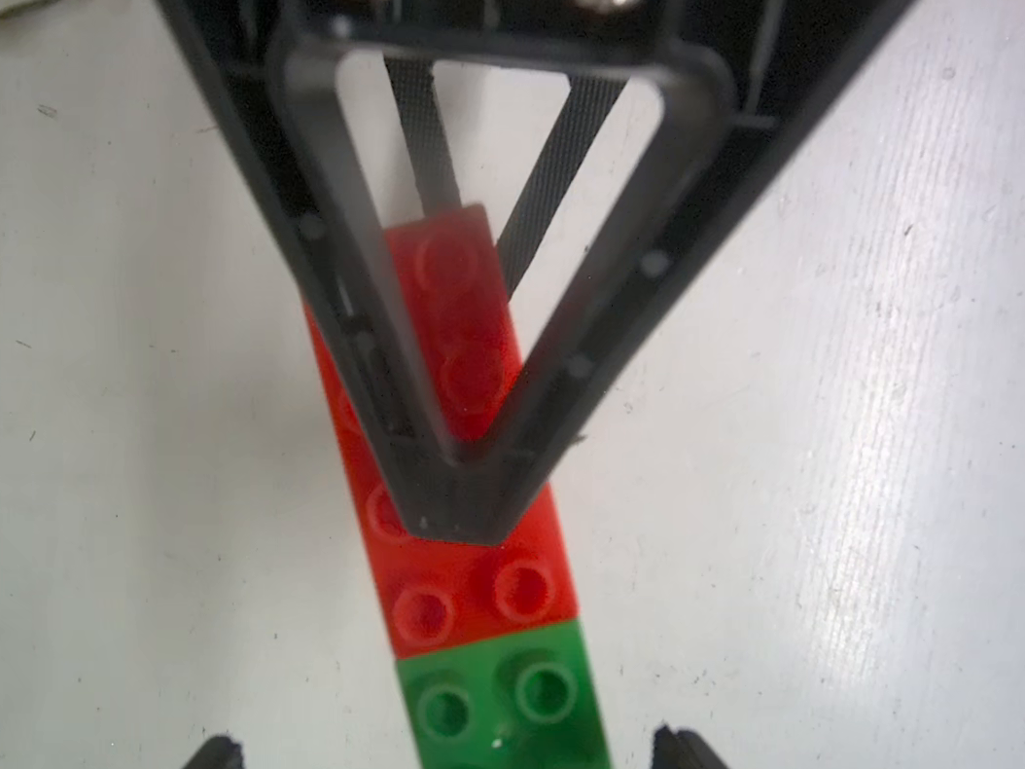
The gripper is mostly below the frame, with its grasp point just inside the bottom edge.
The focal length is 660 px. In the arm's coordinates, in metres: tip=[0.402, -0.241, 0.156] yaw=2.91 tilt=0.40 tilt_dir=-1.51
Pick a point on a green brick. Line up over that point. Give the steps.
Green brick: pixel (497, 698)
Spot straight below the gripper: (467, 715)
Offset right in the picture ≈ 0.004 m
Offset up in the picture ≈ 0.003 m
Picture right, in the arm's axes = (cos(yaw), sin(yaw)) = (cos(2.91), sin(2.91)) = (-0.973, 0.230)
Picture up, in the arm's axes = (-sin(yaw), cos(yaw)) = (-0.230, -0.973)
Move = offset right · picture right + offset up · picture up = 0.004 · (-0.973, 0.230) + 0.003 · (-0.230, -0.973) = (-0.005, -0.002) m
Goal = tip + move = (0.402, -0.241) + (-0.005, -0.002) = (0.397, -0.243) m
Length of the move = √((-0.005)² + (-0.002)²) = 0.005 m
Lined up before moving (within 0.02 m)? 0.005 < 0.02, so yes
